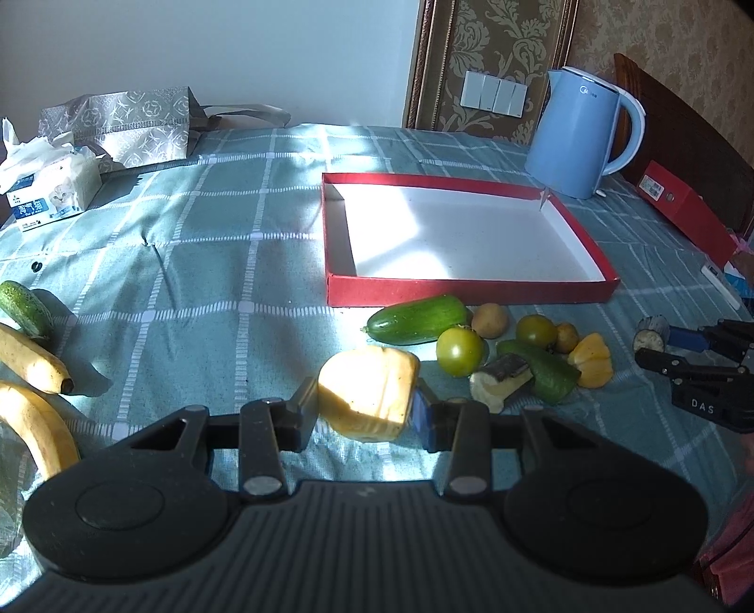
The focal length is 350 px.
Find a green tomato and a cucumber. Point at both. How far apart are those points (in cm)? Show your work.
Green tomato: at (459, 350), depth: about 23.5 cm
Cucumber: at (414, 322), depth: about 25.1 cm
Difference across the image: about 3.5 cm
Depth difference = 25.1 - 23.5 = 1.6 cm
Distance = sqrt(difference across the image^2 + depth difference^2) = sqrt(3.5^2 + 1.6^2) = 3.8 cm
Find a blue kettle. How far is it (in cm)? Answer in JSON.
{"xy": [571, 143], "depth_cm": 49.6}
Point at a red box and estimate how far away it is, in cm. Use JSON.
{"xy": [399, 241], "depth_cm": 35.8}
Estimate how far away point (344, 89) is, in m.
0.662
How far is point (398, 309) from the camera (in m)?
0.255
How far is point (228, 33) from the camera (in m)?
0.532
